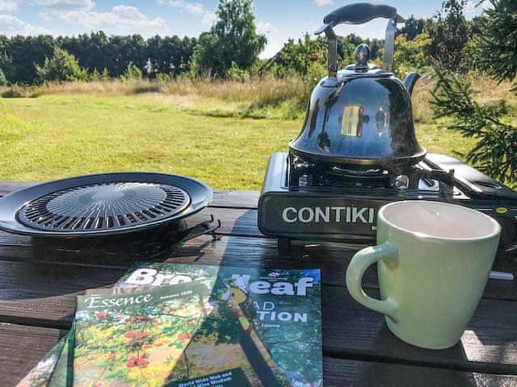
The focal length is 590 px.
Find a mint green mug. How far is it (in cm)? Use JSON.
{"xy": [426, 269], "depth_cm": 42.4}
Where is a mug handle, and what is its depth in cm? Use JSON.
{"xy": [359, 274], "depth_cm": 43.9}
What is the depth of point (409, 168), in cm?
62.1
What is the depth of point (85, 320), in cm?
47.0
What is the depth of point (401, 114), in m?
0.648
